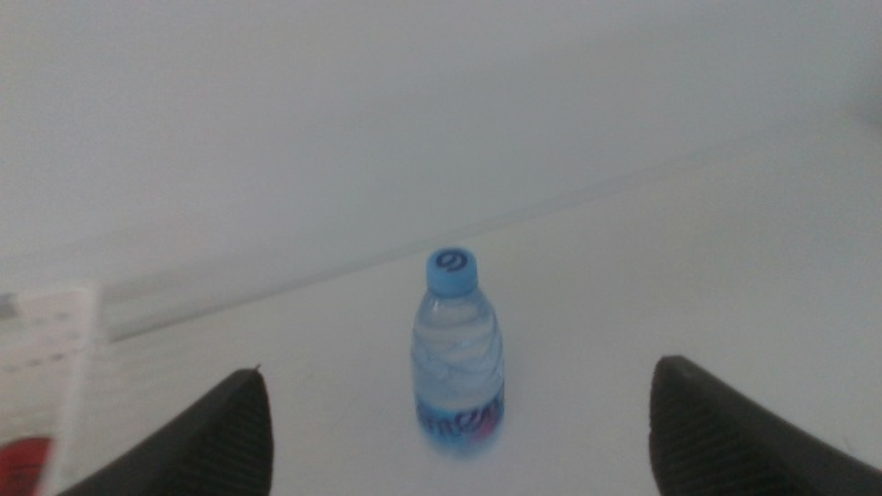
What's the distance to the bottle located at (458, 365) from the camera position? Round it. Write numbers in words.
Forty-one centimetres
The bottle located at (458, 365) width? Round it. Write numbers in words.
Six centimetres
